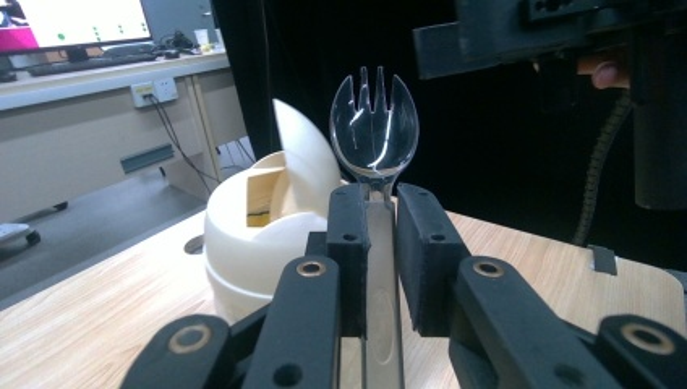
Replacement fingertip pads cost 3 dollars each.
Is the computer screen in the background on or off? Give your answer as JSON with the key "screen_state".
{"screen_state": "on"}
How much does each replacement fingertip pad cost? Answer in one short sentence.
Each replacement fingertip pad costs 3 dollars.
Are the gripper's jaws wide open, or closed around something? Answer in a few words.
Closed around something
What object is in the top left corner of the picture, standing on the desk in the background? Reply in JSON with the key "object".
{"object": "monitor"}
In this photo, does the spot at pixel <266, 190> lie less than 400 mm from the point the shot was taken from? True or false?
true
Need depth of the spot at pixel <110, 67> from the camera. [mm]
I'd estimate 1321 mm.
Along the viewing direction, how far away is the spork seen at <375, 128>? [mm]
Estimated at 129 mm.
